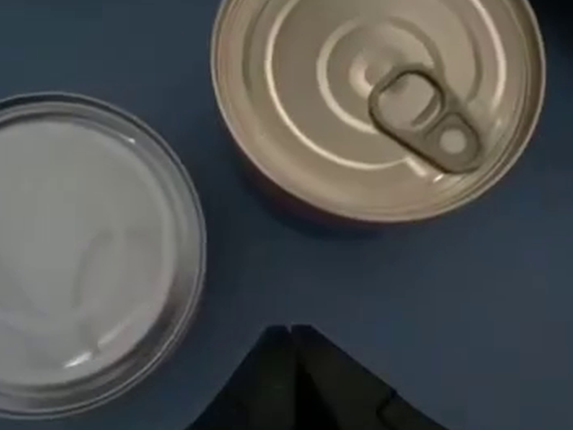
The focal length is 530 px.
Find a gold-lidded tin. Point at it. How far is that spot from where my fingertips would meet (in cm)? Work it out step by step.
Where the fingertips would meet: at (287, 341), depth ≈ 10.9 cm
Gold-lidded tin: at (380, 48), depth ≈ 14.1 cm
Ahead = object depth − fingertip depth = 14.1 − 10.9 = 3.2 cm
Right of the fingertips ≈ 2.8 cm
Down from the fingertips ≈ -7.3 cm
Total distance = √(ahead² + right² + down²) = √(3.2² + 2.8² + (-7.3)²) = 8.4 cm
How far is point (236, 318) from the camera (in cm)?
16.8
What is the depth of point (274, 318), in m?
0.168
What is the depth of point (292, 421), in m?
0.065
